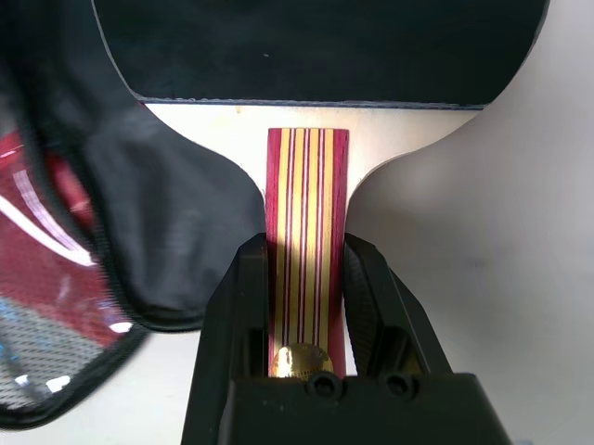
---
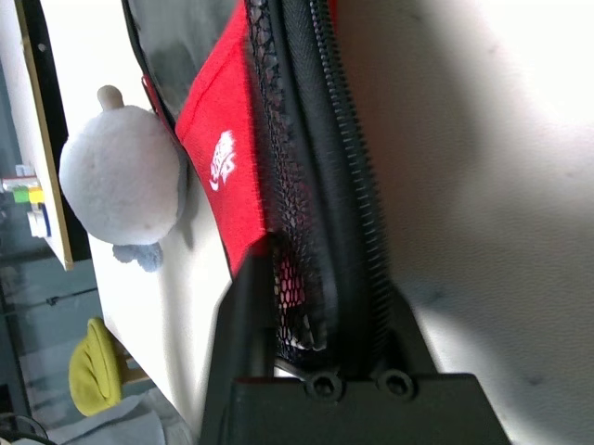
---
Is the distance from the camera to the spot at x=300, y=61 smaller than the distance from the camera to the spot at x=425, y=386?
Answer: no
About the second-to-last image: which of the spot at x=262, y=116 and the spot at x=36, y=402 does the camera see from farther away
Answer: spot at x=36, y=402
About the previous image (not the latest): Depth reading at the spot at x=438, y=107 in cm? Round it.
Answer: 12
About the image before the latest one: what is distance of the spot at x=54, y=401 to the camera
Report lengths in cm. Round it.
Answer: 23
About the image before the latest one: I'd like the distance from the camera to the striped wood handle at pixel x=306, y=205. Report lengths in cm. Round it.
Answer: 12
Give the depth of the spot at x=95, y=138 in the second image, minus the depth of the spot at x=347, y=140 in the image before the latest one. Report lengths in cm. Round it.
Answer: 13
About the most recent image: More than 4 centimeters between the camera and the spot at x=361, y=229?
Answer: yes
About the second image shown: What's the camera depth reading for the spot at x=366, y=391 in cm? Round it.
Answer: 6
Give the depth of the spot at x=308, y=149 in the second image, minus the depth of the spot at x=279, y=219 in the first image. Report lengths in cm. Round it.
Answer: -3
